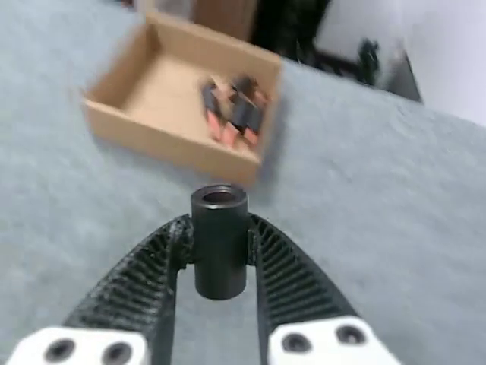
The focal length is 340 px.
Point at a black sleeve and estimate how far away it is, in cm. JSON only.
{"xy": [220, 242], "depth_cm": 10.7}
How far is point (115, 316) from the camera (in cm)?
8.0
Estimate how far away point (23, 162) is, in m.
0.29
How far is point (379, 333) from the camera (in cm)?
25.3
